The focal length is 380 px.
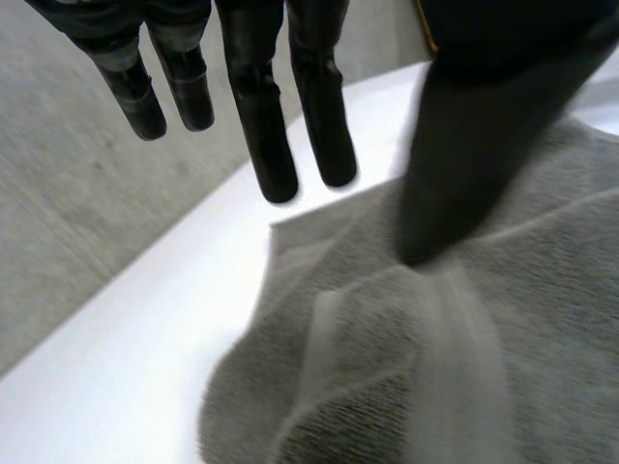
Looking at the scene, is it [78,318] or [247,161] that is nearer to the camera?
[78,318]

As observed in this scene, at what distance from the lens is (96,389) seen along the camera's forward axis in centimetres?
39.2

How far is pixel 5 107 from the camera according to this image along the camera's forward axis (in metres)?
0.507

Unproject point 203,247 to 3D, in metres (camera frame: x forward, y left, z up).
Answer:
(0.542, 0.152, -0.018)

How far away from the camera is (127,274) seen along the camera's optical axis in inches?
23.65

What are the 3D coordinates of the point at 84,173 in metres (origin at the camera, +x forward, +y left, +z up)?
(0.576, 0.345, 0.095)

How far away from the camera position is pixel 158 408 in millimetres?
333

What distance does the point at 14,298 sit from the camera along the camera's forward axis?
0.520 m

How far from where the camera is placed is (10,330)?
51.8 cm

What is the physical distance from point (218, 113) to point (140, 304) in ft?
1.342

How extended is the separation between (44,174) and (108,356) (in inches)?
11.57

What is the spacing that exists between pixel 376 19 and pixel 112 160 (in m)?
0.835

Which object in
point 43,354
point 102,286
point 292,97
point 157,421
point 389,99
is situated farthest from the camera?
point 292,97

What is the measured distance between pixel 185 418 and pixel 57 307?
1.216ft

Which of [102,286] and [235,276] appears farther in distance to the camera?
[102,286]

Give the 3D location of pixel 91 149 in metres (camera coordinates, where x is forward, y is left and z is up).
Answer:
(0.581, 0.338, 0.133)

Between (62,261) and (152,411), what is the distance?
0.343m

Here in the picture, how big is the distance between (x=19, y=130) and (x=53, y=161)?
5.4cm

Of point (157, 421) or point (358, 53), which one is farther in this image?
point (358, 53)

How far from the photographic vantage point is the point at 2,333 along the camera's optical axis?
512 mm

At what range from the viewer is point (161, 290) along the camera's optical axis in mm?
499

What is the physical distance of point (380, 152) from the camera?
0.560 metres

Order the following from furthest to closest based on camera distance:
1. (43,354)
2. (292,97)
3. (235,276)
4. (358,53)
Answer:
(358,53) > (292,97) > (43,354) > (235,276)
